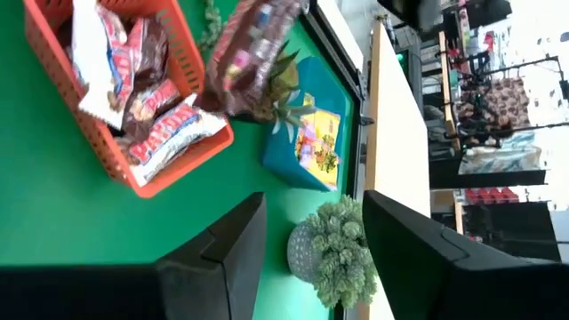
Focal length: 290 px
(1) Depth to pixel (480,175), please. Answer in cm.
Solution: About 392.2 centimeters.
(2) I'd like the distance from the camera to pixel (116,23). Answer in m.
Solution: About 0.214 meters.
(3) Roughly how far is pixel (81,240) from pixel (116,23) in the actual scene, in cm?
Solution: About 16.9 centimeters.
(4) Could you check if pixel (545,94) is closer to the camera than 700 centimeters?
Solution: Yes.
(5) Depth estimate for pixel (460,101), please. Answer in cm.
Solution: About 361.8 centimeters.
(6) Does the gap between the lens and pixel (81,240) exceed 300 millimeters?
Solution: No.
